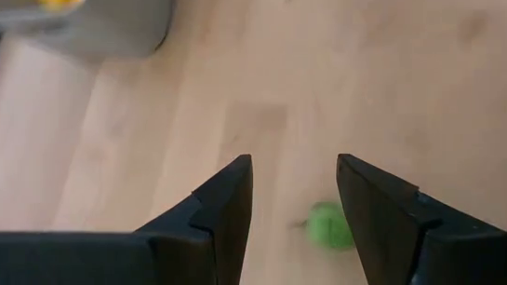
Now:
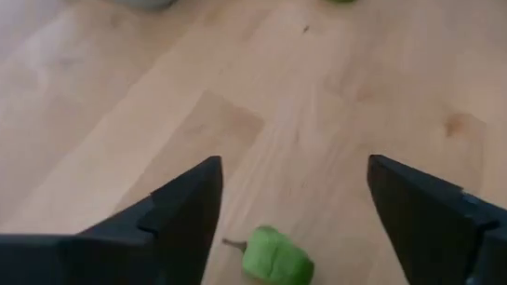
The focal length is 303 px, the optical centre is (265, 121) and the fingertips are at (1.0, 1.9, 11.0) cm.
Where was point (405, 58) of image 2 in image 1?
out of view
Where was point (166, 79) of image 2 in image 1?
[194, 106]
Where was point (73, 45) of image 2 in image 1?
[114, 110]
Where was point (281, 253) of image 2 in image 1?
[333, 223]
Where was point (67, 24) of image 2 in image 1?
[102, 95]
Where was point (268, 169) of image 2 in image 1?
[304, 150]
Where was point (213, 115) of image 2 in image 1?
[244, 122]
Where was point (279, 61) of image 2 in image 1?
[278, 44]
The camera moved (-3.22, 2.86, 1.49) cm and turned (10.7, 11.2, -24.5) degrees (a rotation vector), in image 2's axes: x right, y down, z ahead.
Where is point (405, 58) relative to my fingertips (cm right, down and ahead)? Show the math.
In image 1: out of view, so can't triangulate
Depth by eye: about 24.3 cm
Right of the camera = (x - centre x) * depth / focal length = (405 - 265) * 24.3 / 303 = 11.2 cm
Down from the camera = (y - centre y) * depth / focal length = (58 - 121) * 24.3 / 303 = -5.1 cm
Offset = (right, down, depth) - fingertips = (11.2, -5.1, 24.3) - (1.0, 1.9, 11.0) = (10.2, -7.0, 13.3) cm
If I closed now, would that point be between the fingertips? no
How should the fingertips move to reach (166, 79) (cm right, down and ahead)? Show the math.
In image 1: (194, 106)
Lens distortion: small
Corrected for the turn = (194, 106) rotated by (-10.7, -11.2, 24.5) degrees = (131, 119)
Parallax in y = 119 - 79 = 40 px
Pixels from centre = 119 - 121 = -2 px
Depth = (focal length * move down - pixels from centre * move ahead) / parallax = (303 * 2.86 - (-2) * 1.49) / 40 = (866.58 - (-2.98)) / 40 = 869.56 / 40 = 21.7 cm
Right of the camera = (x - centre x) * depth / focal length = (166 - 265) * 21.7 / 303 = -7.1 cm
Down from the camera = (y - centre y) * depth / focal length = (79 - 121) * 21.7 / 303 = -3.0 cm
Offset = (right, down, depth) - fingertips = (-7.1, -3.0, 21.7) - (1.0, 1.9, 11.0) = (-8.1, -4.9, 10.7) cm
If I closed now, would that point be between the fingertips? no
